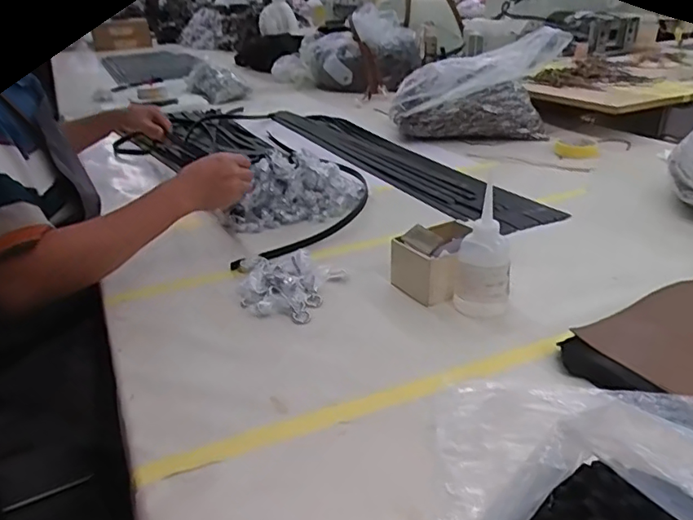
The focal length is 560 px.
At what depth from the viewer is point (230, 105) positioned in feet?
5.616

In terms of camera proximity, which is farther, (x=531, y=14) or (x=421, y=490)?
(x=531, y=14)

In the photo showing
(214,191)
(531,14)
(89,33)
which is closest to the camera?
(214,191)

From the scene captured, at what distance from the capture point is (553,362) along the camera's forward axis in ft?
1.892

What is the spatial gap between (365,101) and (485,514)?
4.930 feet

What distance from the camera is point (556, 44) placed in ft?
4.537

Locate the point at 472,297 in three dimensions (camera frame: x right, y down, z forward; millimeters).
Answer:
(147, 43, 653)

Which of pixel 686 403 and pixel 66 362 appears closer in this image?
pixel 686 403

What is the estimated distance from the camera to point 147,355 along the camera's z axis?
0.631 m

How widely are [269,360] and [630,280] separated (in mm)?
512

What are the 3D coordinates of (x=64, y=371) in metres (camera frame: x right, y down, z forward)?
(-0.446, 0.176, 0.881)

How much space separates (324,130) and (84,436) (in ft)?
2.939

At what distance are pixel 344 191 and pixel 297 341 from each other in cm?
41.4

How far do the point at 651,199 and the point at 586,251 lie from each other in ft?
0.866

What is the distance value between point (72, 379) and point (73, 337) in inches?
3.61

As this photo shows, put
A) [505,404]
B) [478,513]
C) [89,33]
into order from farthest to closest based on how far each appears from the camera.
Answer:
1. [89,33]
2. [505,404]
3. [478,513]

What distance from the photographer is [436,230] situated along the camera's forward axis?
0.771 meters

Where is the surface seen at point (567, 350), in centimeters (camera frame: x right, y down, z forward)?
(23.2, 9.5, 58.8)

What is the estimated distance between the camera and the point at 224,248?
0.952 m

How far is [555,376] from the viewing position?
56.0 centimetres

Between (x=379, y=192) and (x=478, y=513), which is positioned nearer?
(x=478, y=513)

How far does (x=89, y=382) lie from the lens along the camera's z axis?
91.8 cm

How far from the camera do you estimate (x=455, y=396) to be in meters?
0.512
